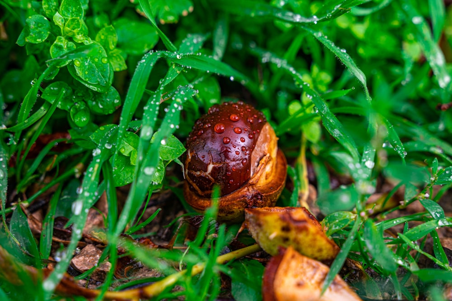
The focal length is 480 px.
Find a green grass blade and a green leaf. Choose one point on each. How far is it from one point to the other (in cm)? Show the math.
Green grass blade: at (82, 209), depth: about 13.4 cm
Green leaf: at (341, 255), depth: about 13.3 cm
Offset across the image: about 7.3 cm
Depth offset = 13.4 - 13.3 = 0.1 cm
Distance = sqrt(offset across the image^2 + depth offset^2) = sqrt(7.3^2 + 0.1^2) = 7.3 cm
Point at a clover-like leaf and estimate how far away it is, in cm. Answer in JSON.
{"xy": [93, 70], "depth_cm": 15.6}
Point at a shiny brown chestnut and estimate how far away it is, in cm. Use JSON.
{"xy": [233, 161], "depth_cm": 15.0}
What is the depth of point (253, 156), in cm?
15.6
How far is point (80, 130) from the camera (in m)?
0.168
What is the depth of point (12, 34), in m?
0.190
